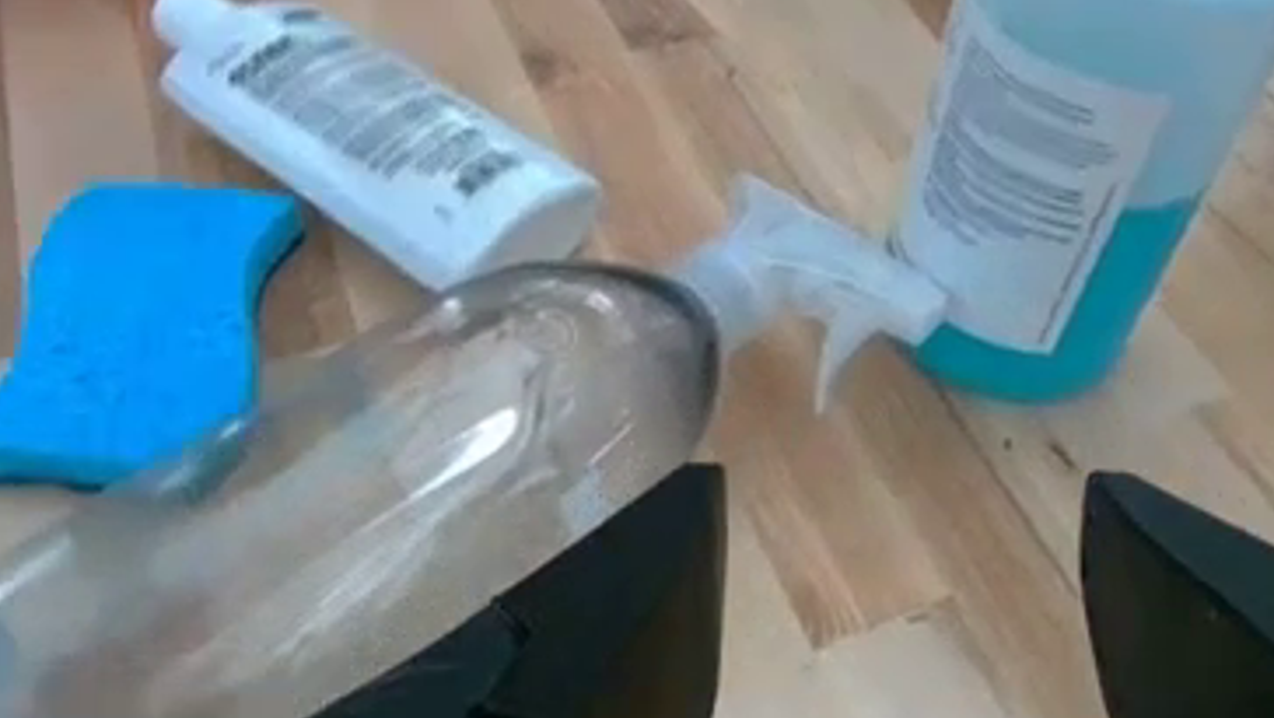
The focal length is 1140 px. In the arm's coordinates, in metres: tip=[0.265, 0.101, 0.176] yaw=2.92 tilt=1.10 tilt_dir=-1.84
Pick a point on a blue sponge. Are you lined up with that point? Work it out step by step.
Blue sponge: pixel (124, 383)
Going straight down, the gripper lands: below the image
Error right in the image ≈ -0.181 m
Error up in the image ≈ 0.135 m
Image right, in the arm's axes = (cos(yaw), sin(yaw)) = (cos(2.92), sin(2.92)) = (-0.976, 0.220)
Image up, in the arm's axes = (-sin(yaw), cos(yaw)) = (-0.220, -0.976)
Move = error right · image right + error up · image up = -0.181 · (-0.976, 0.220) + 0.135 · (-0.220, -0.976) = (0.147, -0.172) m
Target = tip + move = (0.265, 0.101) + (0.147, -0.172) = (0.412, -0.071) m
Length of the move = √(0.147² + (-0.172)²) = 0.226 m
Lined up (within 0.02 m)? 0.226 ≥ 0.02, so no
